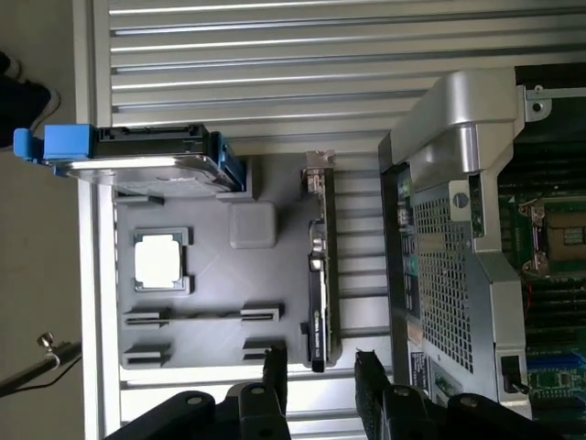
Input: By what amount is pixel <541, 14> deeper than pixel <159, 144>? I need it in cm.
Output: 16.4 cm
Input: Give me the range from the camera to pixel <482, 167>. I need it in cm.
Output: 20.0 cm
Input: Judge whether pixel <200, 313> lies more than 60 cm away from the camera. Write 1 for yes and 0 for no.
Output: 0
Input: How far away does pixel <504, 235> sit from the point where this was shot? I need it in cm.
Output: 33.8 cm
